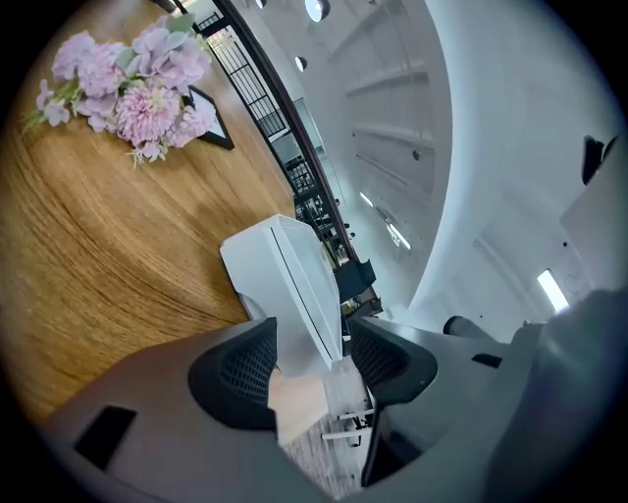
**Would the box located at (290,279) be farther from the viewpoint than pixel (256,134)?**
No

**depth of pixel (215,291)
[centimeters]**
13.0 centimeters

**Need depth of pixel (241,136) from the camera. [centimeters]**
36.1 centimeters

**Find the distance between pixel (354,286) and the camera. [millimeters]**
1696 millimeters

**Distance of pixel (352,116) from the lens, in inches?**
146.4 inches

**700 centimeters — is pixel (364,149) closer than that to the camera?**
Yes

